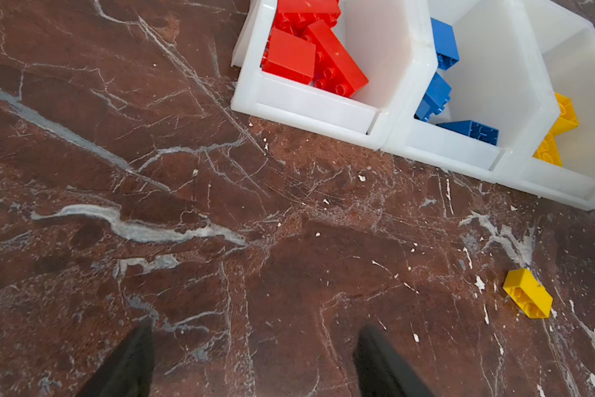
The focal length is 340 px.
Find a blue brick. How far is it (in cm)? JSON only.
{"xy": [444, 38], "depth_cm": 30.3}
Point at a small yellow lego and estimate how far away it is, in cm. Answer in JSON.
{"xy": [527, 291], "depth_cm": 27.2}
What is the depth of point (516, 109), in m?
0.28
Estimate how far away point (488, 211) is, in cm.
31.3
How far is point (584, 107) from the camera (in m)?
0.34
